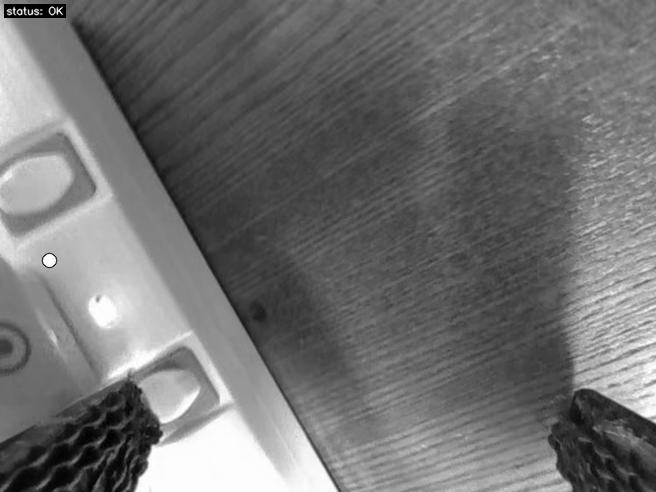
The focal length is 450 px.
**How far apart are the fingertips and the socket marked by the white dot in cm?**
~7.4 cm

